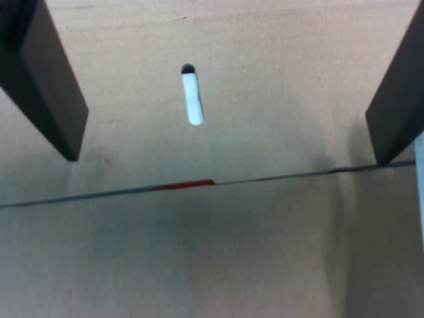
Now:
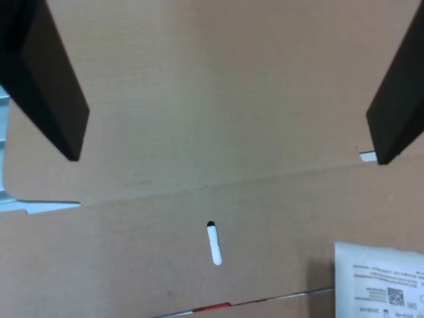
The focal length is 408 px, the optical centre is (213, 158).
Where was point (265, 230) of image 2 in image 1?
[275, 82]
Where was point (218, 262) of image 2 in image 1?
[197, 121]
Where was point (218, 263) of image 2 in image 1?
[198, 122]
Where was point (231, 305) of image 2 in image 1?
[215, 183]
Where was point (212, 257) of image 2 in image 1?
[187, 116]
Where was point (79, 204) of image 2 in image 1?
out of view
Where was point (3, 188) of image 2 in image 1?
out of view
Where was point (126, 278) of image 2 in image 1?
[39, 136]
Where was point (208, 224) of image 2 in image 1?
[183, 70]
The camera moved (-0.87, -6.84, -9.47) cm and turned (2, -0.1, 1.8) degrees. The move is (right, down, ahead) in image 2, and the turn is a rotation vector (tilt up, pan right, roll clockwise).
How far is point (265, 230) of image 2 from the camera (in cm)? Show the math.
Match in image 1: (275, 82)
Lens distortion: small
Corrected for the turn = (275, 82) rotated by (-2, 0.1, -1.8) degrees = (273, 95)
Disparity in y = 95 - 230 = -135 px
Pixels from centre = 95 - 158 = -63 px
Depth = (focal length * move down - pixels from centre * move ahead) / disparity = (408 * (-6.84) - (-63) * (-9.47)) / (-135) = (-2790.72 - 596.61) / (-135) = -3387.33 / (-135) = 25.1 cm
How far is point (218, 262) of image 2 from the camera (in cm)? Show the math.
Match in image 1: (197, 121)
Lens distortion: small
Corrected for the turn = (197, 121) rotated by (-2, 0.1, -1.8) degrees = (197, 136)
Disparity in y = 136 - 262 = -126 px
Pixels from centre = 136 - 158 = -22 px
Depth = (focal length * move down - pixels from centre * move ahead) / disparity = (408 * (-6.84) - (-22) * (-9.47)) / (-126) = (-2790.72 - 208.34) / (-126) = -2999.06 / (-126) = 23.8 cm
